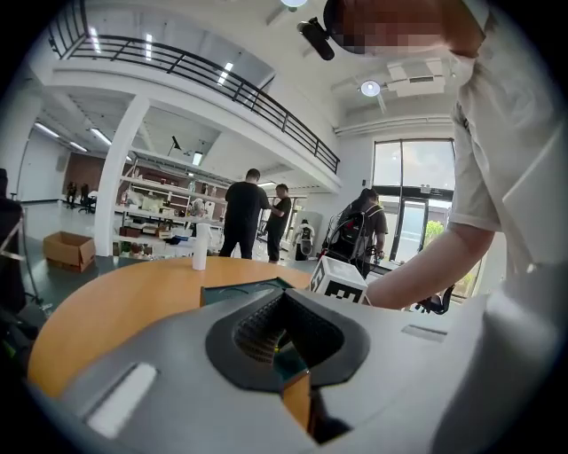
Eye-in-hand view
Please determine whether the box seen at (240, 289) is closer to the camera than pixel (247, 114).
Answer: yes
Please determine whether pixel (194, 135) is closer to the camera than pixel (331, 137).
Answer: yes
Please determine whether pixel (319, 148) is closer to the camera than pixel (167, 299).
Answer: no
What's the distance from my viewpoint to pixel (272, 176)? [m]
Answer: 4.32 m
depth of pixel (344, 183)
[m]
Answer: 4.18 m
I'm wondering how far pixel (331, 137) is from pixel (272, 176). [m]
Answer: 2.54 m
